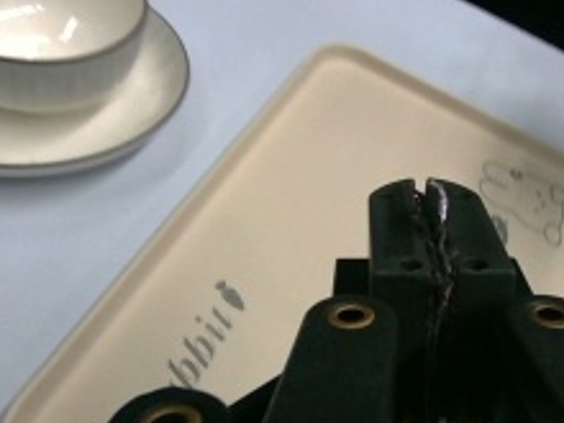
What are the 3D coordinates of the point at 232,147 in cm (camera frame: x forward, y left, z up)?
(35.3, 2.9, 4.0)

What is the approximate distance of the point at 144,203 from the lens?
1.081 feet

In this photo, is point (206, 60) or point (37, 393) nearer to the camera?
point (37, 393)

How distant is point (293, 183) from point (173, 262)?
96 millimetres

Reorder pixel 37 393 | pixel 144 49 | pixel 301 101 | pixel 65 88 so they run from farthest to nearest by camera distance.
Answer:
1. pixel 301 101
2. pixel 144 49
3. pixel 65 88
4. pixel 37 393

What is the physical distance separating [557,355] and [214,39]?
415 mm

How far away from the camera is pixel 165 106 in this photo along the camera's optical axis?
345 millimetres

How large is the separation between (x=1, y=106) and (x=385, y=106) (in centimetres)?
25.8

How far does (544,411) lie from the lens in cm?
5.9

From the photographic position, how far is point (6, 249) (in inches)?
11.58

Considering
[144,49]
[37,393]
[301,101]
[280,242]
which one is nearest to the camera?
[37,393]

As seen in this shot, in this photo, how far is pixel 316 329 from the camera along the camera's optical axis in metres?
0.071

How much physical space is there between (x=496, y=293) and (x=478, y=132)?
0.393 meters

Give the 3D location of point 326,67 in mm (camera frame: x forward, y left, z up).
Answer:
(446, -37, 115)

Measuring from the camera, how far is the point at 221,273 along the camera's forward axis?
1.009ft

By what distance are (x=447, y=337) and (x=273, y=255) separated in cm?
24.4

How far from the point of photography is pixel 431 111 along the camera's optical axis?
1.453ft

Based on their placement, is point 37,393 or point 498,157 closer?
point 37,393

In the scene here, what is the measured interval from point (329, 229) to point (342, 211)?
1.8 cm

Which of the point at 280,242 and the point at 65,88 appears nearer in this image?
the point at 65,88

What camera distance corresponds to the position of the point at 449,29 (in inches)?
21.20

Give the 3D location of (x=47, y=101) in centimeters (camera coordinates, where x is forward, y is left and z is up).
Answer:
(30.4, 11.8, 5.6)

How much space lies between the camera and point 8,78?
28.4cm
